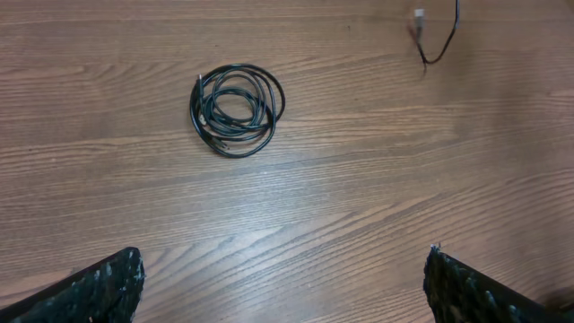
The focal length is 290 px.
What's the range from the camera to the surface at (100, 290)? Answer: 7.4 centimeters
Estimate the camera's range to the surface at (184, 239). Answer: 36.7 centimeters
Quick one: depth of the surface at (517, 62)? Answer: 64.2 centimeters
camera to the surface at (172, 18) longer than camera to the surface at (119, 305)? True or false? Answer: true
Distance from the surface at (100, 290) to the surface at (184, 239)? Answer: 31.1 centimeters
Estimate the real-world distance between the surface at (52, 197) and the surface at (119, 305). Answer: 36.0 centimeters
How do the surface at (405, 98) and the surface at (52, 197) compare, which is closer to the camera? Answer: the surface at (52, 197)
Tell me the distance between the surface at (517, 62) and the surface at (405, 98). Answer: 33.0 centimeters
